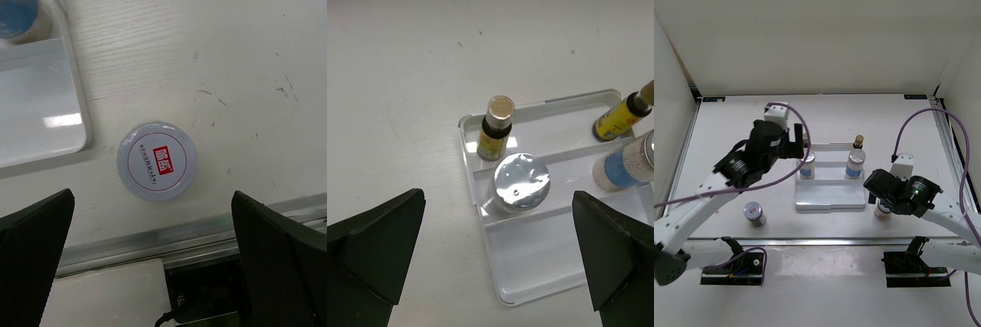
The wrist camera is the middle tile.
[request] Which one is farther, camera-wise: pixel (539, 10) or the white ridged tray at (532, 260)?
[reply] Pixel (539, 10) is the farther one.
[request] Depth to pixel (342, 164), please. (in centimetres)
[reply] About 42.0 cm.
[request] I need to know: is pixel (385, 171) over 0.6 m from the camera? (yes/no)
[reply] No.
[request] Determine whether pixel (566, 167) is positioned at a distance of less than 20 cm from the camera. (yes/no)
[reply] No.
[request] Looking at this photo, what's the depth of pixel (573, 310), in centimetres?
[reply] Estimated at 38.4 cm.
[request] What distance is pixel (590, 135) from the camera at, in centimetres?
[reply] About 44.3 cm from the camera.
